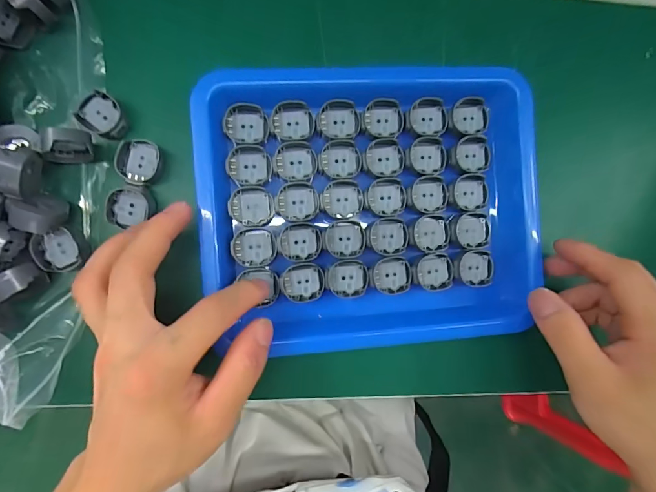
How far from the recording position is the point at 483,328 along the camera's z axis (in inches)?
9.81

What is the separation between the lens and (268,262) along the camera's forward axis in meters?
0.247

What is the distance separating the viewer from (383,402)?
15.17 inches

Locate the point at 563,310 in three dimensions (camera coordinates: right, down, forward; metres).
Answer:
(0.139, 0.038, 0.216)

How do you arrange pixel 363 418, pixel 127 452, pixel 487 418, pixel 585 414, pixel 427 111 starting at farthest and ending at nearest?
pixel 487 418 → pixel 363 418 → pixel 427 111 → pixel 585 414 → pixel 127 452

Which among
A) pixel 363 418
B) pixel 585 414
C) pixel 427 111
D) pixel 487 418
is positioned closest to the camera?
pixel 585 414

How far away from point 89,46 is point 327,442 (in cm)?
35.0

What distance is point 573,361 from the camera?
0.212m

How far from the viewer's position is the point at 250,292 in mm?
213

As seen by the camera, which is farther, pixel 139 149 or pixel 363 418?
pixel 363 418

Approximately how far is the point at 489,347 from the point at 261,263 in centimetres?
17.9

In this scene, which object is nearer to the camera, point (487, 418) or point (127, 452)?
point (127, 452)

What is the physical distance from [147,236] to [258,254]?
2.70 inches

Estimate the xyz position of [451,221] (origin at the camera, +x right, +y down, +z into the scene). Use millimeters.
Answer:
(86, -17, 256)

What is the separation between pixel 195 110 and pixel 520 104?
20.9cm

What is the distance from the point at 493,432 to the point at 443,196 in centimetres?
100.3

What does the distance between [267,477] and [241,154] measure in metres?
0.255

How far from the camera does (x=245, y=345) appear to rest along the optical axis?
204mm

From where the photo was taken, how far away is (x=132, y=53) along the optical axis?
0.246m

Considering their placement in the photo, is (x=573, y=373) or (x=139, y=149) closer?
(x=573, y=373)

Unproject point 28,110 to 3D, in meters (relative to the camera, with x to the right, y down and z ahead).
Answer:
(-0.187, -0.085, 0.237)

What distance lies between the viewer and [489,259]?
0.853ft

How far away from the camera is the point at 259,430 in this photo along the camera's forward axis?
0.335 metres
